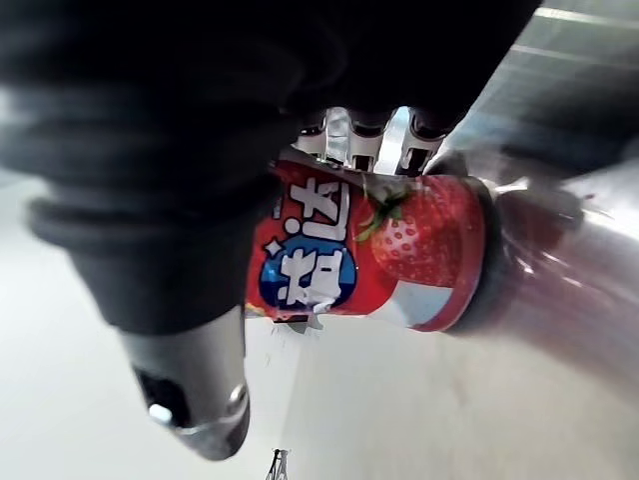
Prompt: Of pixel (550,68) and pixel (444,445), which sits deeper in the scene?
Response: Pixel (444,445).

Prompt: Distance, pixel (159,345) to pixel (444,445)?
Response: 13.5 centimeters.

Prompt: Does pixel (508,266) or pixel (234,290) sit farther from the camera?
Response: Pixel (508,266).

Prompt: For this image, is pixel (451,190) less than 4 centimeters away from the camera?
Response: No.

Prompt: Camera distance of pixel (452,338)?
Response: 13.7 centimeters.

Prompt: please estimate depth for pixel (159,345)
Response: 6.4 centimeters.

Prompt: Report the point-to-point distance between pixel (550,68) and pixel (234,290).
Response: 13.4 centimeters.

